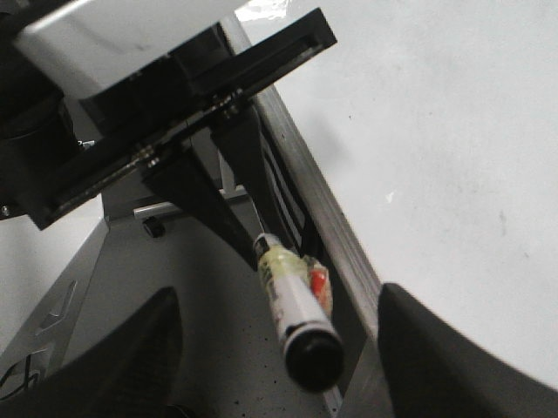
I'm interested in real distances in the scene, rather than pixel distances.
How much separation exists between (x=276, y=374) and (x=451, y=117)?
2.999ft

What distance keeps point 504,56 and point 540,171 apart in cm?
7.2

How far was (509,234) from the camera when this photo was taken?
20.6 cm

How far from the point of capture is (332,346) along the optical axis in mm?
102

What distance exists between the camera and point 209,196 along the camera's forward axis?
19.6 cm

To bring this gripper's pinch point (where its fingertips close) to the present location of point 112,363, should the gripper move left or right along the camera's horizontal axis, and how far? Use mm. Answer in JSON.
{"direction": "left", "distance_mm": 30}

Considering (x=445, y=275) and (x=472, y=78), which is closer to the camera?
(x=445, y=275)

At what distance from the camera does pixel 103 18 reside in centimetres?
10.5

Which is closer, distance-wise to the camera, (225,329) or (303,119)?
(303,119)

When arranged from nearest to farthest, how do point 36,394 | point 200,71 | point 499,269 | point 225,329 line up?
1. point 36,394
2. point 200,71
3. point 499,269
4. point 225,329

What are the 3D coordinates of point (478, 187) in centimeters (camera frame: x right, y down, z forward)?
(10.1, -0.6, 22.2)

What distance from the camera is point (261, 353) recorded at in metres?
1.05

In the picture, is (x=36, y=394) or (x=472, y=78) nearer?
(x=36, y=394)

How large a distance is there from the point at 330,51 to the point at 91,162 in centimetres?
21.0

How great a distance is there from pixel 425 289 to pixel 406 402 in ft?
0.45

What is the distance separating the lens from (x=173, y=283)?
3.850 feet

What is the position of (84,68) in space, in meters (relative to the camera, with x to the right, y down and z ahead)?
(-0.052, -0.034, 0.112)

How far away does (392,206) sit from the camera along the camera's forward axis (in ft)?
0.82

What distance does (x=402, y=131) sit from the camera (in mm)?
262

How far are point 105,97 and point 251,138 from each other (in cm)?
6.4

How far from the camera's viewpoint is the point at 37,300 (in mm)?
378

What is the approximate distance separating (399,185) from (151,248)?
1.10m

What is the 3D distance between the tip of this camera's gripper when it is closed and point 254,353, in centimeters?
100.1

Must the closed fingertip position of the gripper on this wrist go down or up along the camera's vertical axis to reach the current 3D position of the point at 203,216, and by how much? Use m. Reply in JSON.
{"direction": "up", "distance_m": 0.024}

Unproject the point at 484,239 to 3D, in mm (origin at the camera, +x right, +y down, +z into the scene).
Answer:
(100, 19, 212)

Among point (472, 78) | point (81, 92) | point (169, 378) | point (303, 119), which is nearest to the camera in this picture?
point (169, 378)

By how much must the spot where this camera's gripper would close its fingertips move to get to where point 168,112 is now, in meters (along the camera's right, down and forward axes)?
(-0.048, -0.068, 0.059)
